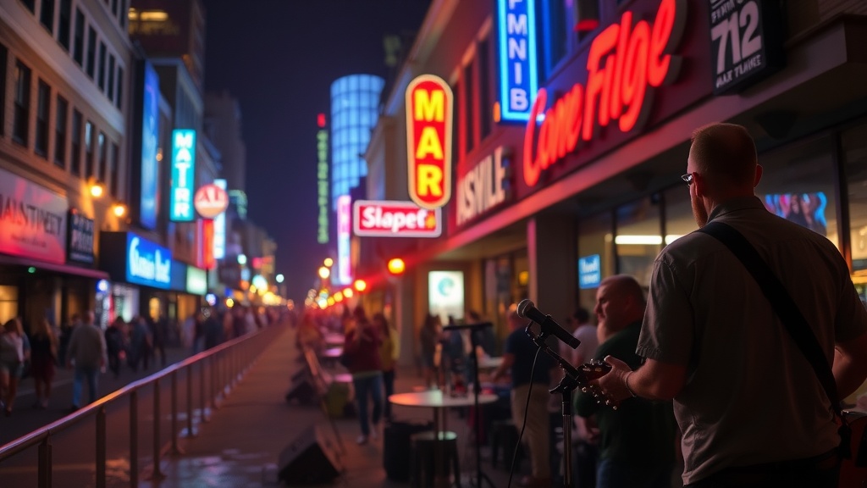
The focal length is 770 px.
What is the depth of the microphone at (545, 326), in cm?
288.1
